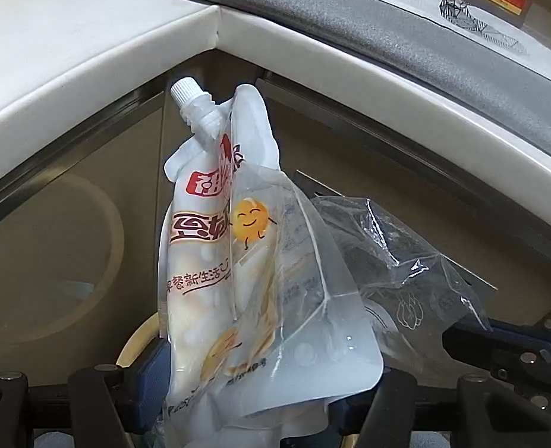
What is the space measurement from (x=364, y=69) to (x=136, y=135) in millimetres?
182

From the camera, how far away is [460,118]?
295 millimetres

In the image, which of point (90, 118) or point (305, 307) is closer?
point (305, 307)

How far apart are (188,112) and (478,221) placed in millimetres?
268

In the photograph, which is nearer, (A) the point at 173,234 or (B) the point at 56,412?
(B) the point at 56,412

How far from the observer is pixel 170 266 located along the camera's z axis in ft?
0.50

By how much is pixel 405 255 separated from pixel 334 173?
0.23 metres

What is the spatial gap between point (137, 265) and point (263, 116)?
329 millimetres

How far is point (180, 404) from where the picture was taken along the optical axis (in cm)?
11.7

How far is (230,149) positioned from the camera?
17.5cm

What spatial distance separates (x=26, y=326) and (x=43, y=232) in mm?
88

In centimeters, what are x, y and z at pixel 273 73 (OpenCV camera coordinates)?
(-0.1, -13.0, 36.7)

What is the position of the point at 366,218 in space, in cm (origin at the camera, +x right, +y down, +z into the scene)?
(3.8, -0.2, 18.2)

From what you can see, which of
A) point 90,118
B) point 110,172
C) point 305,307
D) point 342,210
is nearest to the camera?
point 305,307

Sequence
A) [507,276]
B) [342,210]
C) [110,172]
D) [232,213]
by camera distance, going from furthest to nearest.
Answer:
[507,276], [110,172], [342,210], [232,213]

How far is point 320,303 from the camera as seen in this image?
115mm

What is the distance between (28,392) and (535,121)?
353mm

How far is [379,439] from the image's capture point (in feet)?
0.22

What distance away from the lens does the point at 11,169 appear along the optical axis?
0.686ft

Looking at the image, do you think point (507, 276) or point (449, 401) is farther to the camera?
point (507, 276)

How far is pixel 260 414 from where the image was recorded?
0.343 feet

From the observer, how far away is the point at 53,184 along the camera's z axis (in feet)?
0.86

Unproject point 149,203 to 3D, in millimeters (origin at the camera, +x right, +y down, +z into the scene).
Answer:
(-123, -20, 419)
